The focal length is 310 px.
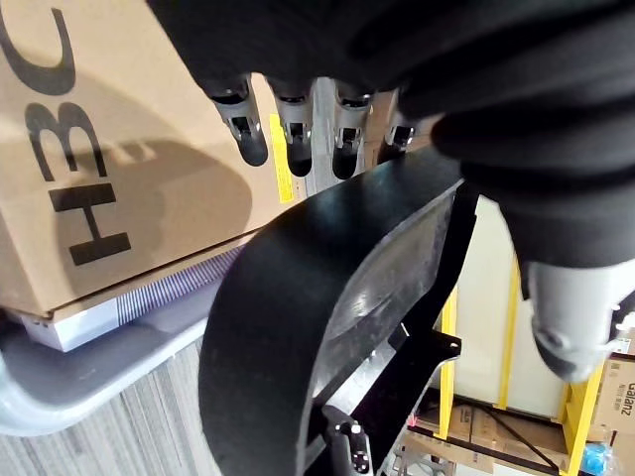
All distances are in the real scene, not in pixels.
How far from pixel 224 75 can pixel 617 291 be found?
11.5cm

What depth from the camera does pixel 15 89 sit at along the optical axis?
16.1 cm

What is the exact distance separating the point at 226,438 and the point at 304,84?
0.399 ft

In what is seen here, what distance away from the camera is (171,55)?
0.227 m

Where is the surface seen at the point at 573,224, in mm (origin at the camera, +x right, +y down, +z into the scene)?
(55, -7, 67)

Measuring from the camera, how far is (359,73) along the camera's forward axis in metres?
0.066

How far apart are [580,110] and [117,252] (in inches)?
9.71

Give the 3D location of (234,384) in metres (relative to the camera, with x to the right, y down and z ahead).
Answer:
(-0.028, 0.040, 0.099)

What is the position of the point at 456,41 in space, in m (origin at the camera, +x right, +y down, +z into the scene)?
(0.023, -0.036, 0.052)

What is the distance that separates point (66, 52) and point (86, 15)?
1.01 inches

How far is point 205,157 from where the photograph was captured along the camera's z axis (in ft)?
0.873

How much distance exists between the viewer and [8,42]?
0.511ft

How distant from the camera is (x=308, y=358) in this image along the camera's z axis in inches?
3.31

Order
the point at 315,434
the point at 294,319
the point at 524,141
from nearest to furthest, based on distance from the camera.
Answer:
the point at 524,141
the point at 294,319
the point at 315,434

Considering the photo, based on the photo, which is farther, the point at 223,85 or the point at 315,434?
the point at 315,434

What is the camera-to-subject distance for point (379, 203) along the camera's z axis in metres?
0.105

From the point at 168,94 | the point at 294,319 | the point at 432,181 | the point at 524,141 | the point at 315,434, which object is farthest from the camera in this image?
the point at 168,94

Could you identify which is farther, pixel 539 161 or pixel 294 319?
pixel 294 319

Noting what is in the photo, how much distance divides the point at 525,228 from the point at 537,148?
0.024 m

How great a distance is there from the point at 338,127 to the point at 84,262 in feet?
0.589

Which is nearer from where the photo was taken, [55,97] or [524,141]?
[524,141]

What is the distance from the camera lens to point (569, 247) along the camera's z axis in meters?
0.072

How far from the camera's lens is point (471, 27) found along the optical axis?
50 mm
